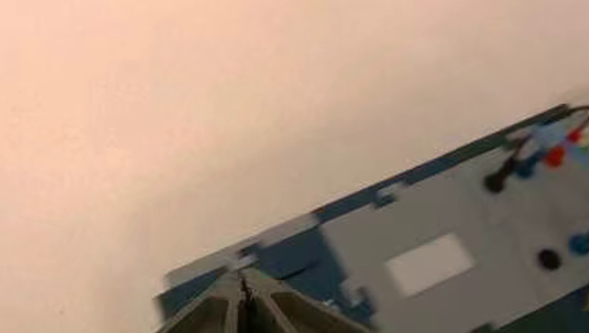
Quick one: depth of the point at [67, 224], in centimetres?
44 centimetres
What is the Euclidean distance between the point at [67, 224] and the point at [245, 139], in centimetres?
16 centimetres
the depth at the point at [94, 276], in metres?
0.43 metres
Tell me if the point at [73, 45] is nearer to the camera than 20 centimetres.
no
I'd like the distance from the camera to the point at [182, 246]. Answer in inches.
17 inches
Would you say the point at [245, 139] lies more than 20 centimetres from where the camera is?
yes
